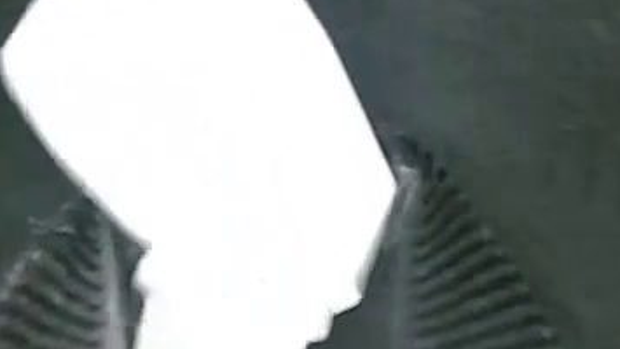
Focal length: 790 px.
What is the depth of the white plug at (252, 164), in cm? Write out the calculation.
Actual size ≈ 3.6 cm
Endpoints: (110, 212), (369, 125)
Size in pixels = √((369 − 110)² + (212 − 125)²) = 273 px
Distance = focal length × actual size / size in pixels = 790 × 3.6 / 273 = 10.4 cm
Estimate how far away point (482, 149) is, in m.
0.126
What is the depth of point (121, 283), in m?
0.097
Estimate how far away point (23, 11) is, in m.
0.111
